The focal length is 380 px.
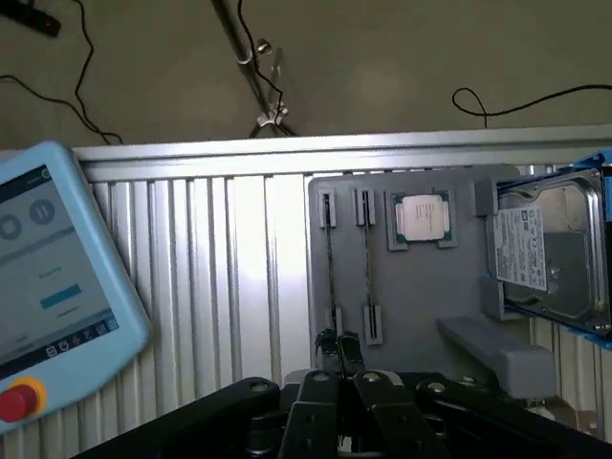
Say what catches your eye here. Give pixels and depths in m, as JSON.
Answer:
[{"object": "teach pendant", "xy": [57, 288], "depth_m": 0.340}, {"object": "ram", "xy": [330, 273], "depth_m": 0.359}, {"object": "grey drive", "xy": [545, 252], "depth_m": 0.263}, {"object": "silver processor chip", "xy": [421, 218], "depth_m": 0.349}]

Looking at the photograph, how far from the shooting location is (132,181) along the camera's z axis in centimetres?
37.7

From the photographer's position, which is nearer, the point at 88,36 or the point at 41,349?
the point at 41,349

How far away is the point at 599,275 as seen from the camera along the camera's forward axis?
0.22m

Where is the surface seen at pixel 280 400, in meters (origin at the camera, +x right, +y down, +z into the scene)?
(-0.007, 0.046, 0.103)

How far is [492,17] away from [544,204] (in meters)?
1.26

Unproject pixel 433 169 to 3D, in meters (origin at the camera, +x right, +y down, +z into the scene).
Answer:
(0.124, -0.062, 0.364)

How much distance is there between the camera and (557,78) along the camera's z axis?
1.20 m

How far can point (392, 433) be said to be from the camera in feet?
0.26

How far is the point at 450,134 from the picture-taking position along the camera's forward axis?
0.37m

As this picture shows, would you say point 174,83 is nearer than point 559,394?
No

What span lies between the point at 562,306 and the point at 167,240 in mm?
335

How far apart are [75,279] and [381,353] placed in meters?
0.29

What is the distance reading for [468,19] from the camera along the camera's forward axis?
1.22m

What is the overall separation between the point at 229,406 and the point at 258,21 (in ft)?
4.49

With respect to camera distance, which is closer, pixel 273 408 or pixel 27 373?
pixel 273 408

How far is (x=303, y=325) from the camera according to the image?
0.37 meters

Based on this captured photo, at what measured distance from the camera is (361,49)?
1.22 meters
